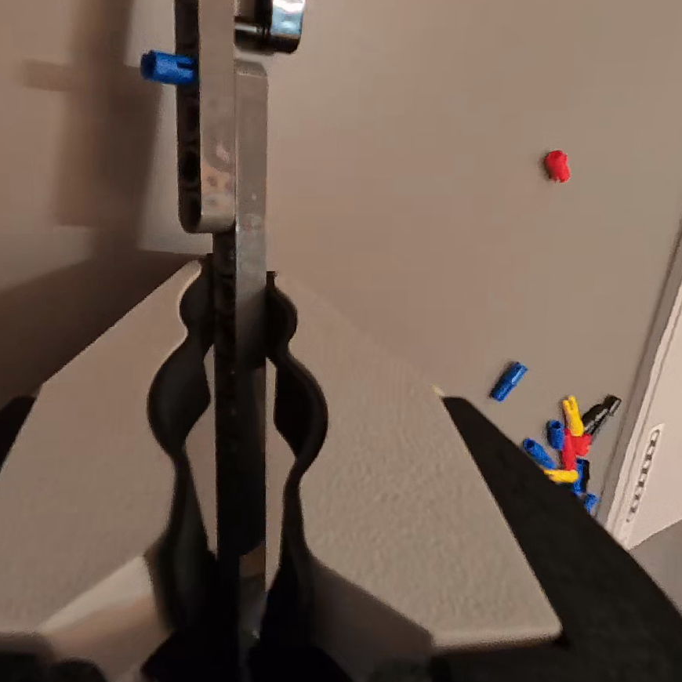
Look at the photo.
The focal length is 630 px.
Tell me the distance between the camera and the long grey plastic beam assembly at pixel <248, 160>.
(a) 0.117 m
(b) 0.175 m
a
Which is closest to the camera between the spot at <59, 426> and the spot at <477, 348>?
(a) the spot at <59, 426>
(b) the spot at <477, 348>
a
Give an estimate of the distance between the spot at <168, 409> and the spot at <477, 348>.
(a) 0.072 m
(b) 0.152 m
b
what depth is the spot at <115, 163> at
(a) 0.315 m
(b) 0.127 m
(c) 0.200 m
b
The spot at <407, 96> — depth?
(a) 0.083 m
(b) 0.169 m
b
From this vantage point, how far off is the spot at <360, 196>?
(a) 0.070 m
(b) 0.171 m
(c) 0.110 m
b
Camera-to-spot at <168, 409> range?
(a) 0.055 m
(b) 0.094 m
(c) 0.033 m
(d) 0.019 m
b
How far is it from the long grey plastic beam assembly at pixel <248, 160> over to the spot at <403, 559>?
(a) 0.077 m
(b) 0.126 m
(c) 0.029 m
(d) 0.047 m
a
